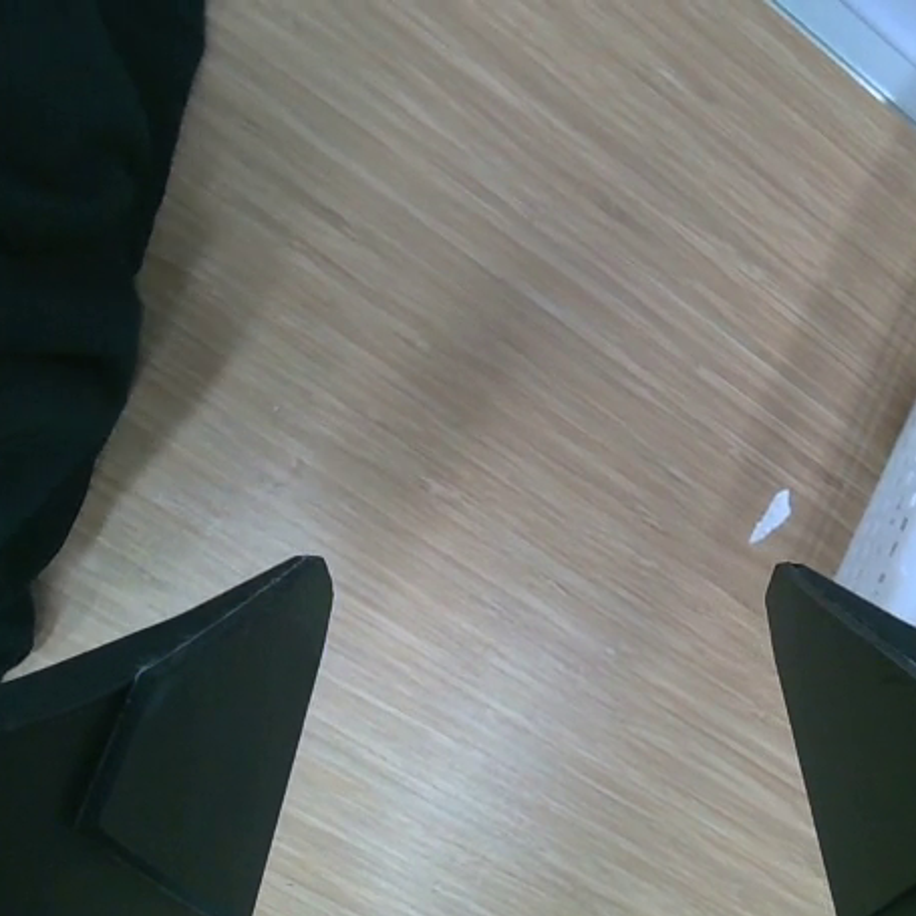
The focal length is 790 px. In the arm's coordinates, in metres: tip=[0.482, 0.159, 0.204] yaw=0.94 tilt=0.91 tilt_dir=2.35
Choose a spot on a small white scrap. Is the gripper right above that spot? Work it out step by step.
Small white scrap: pixel (780, 508)
Spot straight below the gripper: (459, 534)
Offset right in the picture ≈ 0.145 m
Offset up in the picture ≈ 0.012 m
Picture right, in the arm's axes = (cos(yaw), sin(yaw)) = (cos(0.94), sin(0.94)) = (0.590, 0.808)
Picture up, in the arm's axes = (-sin(yaw), cos(yaw)) = (-0.808, 0.590)
Move = offset right × picture right + offset up × picture up = 0.145 × (0.590, 0.808) + 0.012 × (-0.808, 0.590) = (0.076, 0.124) m
Target = tip + move = (0.482, 0.159) + (0.076, 0.124) = (0.558, 0.283) m
Distance to move = √(0.076² + 0.124²) = 0.145 m
Lined up (within 0.02 m)? 0.145 ≥ 0.02, so no
